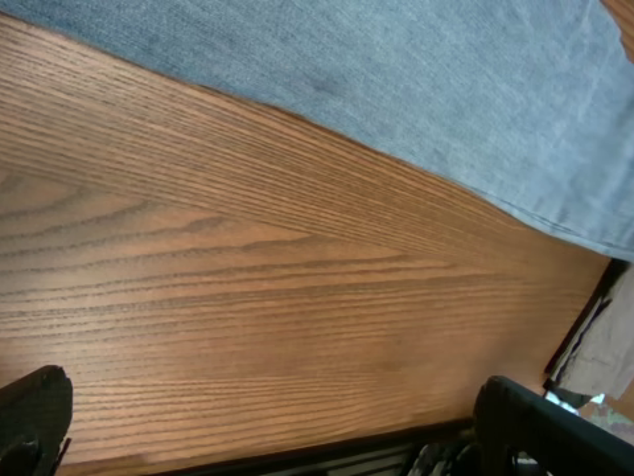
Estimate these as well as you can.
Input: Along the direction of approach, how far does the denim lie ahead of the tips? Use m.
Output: 0.279
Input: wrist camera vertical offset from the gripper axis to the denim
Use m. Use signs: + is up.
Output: +0.030
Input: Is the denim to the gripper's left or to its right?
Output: right
